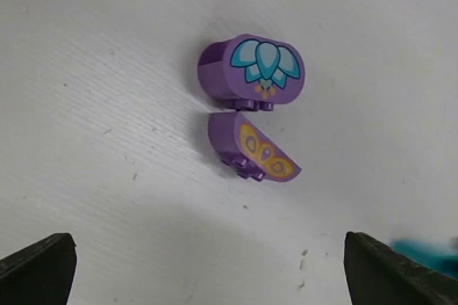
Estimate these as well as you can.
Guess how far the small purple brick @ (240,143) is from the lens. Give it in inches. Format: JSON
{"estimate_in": 10.8}
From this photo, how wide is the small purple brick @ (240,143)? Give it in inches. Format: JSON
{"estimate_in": 1.1}
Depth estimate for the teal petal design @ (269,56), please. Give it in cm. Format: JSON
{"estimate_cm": 27.8}
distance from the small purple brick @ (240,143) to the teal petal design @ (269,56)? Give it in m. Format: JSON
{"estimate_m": 0.057}
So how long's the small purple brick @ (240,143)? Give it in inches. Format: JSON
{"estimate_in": 2.4}
